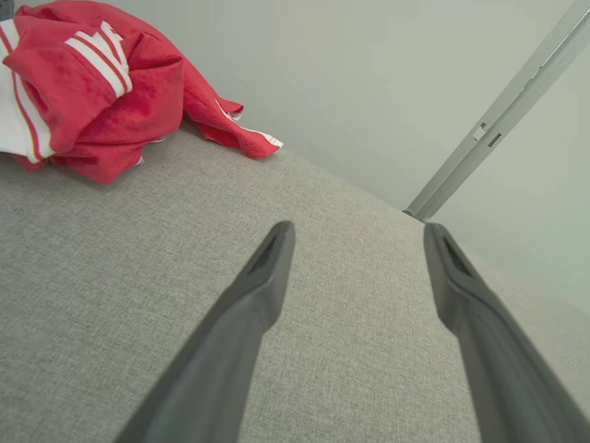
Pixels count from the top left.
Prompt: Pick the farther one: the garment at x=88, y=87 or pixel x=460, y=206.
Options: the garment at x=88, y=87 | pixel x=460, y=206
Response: pixel x=460, y=206

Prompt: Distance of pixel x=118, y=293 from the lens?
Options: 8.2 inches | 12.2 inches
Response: 8.2 inches

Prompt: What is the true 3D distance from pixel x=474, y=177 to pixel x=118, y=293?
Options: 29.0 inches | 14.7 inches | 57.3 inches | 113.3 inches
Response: 29.0 inches

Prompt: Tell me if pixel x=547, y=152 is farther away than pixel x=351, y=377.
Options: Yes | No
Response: Yes

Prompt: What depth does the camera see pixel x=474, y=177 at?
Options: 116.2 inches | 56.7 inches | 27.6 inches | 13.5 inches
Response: 27.6 inches

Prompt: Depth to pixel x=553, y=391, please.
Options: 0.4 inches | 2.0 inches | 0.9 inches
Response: 2.0 inches

